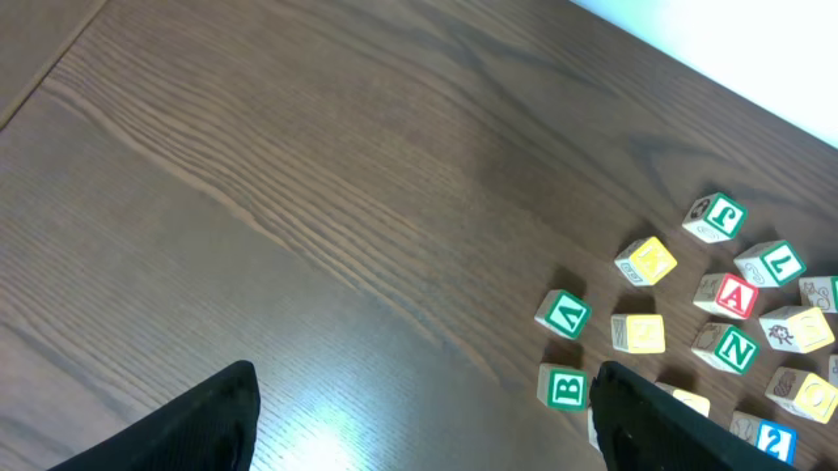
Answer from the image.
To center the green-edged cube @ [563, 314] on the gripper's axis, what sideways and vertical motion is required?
Right 11.5 centimeters, down 13.7 centimeters.

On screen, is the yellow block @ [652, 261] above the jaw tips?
Yes.

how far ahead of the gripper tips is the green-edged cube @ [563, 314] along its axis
21.1 centimeters.

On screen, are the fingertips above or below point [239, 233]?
Below.

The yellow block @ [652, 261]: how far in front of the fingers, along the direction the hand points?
23.6 centimeters.

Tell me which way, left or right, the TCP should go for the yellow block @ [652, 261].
Right.

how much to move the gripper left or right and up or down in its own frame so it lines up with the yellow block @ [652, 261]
Right 19.2 centimeters, down 10.1 centimeters.

